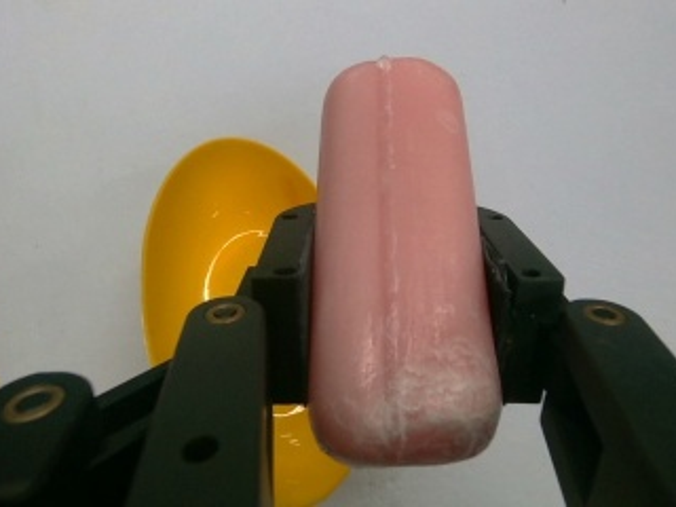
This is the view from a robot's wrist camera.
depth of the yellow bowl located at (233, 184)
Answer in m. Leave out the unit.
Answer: 0.179
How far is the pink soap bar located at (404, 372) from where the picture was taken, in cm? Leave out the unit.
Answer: 7.4
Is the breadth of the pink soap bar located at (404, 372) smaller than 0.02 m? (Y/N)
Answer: N
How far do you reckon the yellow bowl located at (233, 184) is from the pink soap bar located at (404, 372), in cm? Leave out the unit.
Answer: 12.8
